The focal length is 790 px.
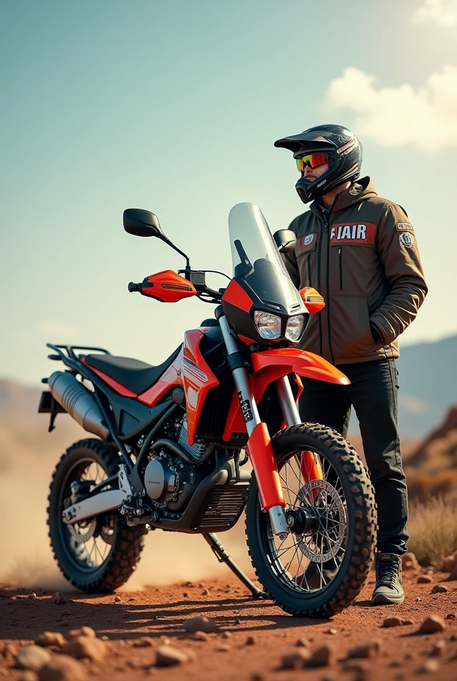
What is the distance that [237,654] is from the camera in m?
2.91

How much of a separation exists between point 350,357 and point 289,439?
1096 millimetres

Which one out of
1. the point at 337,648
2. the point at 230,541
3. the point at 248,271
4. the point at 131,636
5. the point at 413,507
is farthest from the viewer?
the point at 413,507

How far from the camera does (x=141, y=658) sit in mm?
2854

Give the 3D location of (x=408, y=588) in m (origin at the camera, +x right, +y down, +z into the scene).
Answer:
(1.21, 1.65, 5.31)

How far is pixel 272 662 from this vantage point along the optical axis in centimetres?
271

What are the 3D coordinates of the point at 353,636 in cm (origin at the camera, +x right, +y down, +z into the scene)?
(51, 121, 325)

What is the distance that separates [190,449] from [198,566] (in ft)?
8.92

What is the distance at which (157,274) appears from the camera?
4207 mm

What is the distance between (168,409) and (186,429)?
0.24 metres

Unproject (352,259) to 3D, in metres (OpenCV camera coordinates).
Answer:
(0.76, -0.49, 4.84)

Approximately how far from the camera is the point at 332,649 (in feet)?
8.66

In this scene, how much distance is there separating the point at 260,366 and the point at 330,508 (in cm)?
78

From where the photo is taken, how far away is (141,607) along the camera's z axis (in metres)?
4.67

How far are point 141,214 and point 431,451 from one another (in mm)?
26144

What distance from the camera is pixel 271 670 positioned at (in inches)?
102

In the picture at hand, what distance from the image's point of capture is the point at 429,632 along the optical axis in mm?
3229

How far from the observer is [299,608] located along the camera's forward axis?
3758 mm

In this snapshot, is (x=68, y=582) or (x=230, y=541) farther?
(x=230, y=541)

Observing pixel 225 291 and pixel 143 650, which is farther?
pixel 225 291

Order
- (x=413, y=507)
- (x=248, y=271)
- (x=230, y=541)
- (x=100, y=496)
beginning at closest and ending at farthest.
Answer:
1. (x=248, y=271)
2. (x=100, y=496)
3. (x=230, y=541)
4. (x=413, y=507)

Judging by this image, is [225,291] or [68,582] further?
[68,582]

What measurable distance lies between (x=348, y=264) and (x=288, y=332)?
103 centimetres
